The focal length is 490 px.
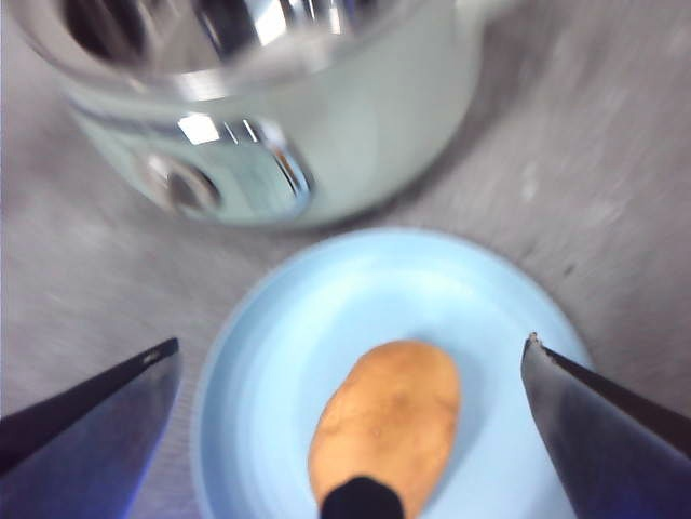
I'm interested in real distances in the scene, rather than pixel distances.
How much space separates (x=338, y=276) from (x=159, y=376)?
0.646 ft

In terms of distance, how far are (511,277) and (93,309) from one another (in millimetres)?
262

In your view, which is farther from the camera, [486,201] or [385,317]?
[486,201]

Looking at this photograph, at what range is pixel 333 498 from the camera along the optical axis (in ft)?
0.674

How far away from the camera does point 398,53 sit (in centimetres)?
20.9

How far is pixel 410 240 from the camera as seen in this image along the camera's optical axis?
0.280 m

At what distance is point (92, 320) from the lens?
316 mm

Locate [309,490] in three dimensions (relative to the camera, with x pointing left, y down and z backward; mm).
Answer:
(23, 120, -252)

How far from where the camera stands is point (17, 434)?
0.064m

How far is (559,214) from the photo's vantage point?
11.73 inches

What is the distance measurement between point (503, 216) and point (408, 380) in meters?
0.136

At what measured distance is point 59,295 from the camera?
32.8cm

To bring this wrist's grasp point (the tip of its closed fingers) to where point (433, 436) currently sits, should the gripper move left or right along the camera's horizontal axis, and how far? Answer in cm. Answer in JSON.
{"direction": "right", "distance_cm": 3.4}

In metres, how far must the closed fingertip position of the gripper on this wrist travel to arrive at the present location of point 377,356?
0.096

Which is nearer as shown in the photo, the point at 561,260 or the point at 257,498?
the point at 257,498

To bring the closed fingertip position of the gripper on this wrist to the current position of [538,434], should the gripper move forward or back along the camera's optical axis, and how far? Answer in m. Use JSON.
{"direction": "back", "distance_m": 0.041}

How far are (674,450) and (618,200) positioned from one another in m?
0.269

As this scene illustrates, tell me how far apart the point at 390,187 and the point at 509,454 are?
195 mm

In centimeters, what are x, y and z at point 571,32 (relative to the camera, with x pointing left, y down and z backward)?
(-15.6, -16.2, -35.1)

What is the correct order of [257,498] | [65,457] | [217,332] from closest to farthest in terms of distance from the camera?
[65,457]
[257,498]
[217,332]

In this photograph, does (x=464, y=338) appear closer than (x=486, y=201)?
Yes

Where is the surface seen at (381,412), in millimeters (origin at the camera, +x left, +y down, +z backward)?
(-12, 67, -210)

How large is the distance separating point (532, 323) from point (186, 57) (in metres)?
0.269

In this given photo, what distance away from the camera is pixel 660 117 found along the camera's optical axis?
0.314 metres

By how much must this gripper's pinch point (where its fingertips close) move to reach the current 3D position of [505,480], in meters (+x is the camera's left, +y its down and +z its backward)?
(-0.033, 0.023, 0.026)

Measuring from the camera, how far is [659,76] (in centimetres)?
32.6

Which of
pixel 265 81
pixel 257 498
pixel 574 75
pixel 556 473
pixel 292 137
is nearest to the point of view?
pixel 556 473
